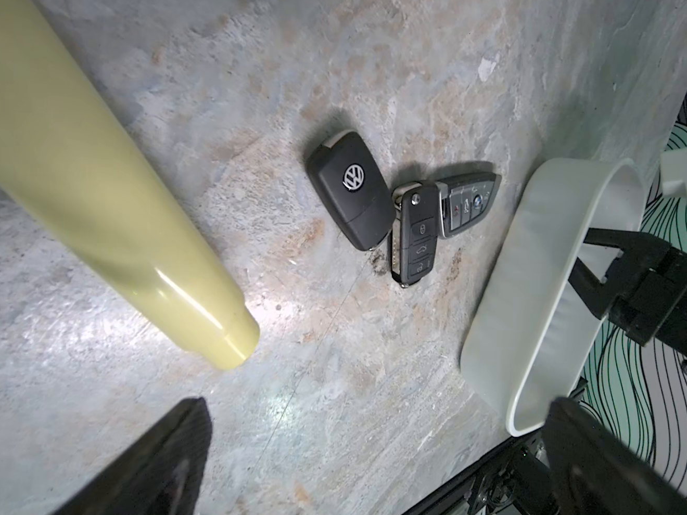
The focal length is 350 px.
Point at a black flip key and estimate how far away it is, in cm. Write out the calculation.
Position in the image: (416, 197)
Edges: (410, 284), (416, 182)
Apparent span = sqrt((416 - 410)^2 + (284 - 182)^2) = 102 px
True span ≈ 6.5 cm
Distance = focal length * true span / apparent span = 350 * 6.5 / 102 = 22.3 cm
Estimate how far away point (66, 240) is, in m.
0.103
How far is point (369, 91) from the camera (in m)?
0.187
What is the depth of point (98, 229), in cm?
10.4
